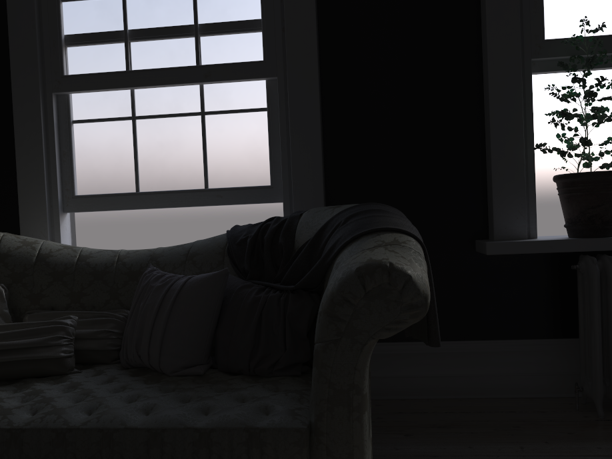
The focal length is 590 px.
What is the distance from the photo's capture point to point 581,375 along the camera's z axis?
3.21 metres

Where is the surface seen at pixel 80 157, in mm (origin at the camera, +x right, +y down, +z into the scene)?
(-1383, -441, 3612)

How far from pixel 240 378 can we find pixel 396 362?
4.51ft

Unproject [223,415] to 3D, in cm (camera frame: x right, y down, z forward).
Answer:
(-27, 62, 196)

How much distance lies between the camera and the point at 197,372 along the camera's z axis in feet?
7.92

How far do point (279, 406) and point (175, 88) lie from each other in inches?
87.3

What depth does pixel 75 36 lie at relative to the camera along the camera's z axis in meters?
3.54

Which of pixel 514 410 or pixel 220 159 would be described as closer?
pixel 514 410

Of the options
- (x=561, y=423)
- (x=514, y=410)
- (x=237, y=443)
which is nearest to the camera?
(x=237, y=443)

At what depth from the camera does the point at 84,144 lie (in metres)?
3.61

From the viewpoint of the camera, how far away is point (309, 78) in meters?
3.36

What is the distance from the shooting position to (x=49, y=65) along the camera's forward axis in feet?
11.6

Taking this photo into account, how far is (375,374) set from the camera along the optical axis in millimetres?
3478

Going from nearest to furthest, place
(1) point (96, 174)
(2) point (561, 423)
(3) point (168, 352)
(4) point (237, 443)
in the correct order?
1. (4) point (237, 443)
2. (3) point (168, 352)
3. (2) point (561, 423)
4. (1) point (96, 174)

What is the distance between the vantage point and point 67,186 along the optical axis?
3.60 metres

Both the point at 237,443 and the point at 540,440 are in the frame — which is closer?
the point at 237,443

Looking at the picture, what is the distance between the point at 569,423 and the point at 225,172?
2.29m

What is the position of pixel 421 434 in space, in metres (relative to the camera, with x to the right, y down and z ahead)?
(0.56, 1.00, 2.88)

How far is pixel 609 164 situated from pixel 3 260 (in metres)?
3.13

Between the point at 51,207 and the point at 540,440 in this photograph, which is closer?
the point at 540,440

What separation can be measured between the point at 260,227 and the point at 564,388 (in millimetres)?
1981

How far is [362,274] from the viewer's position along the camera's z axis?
5.97 feet

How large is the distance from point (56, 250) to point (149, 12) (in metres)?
1.50
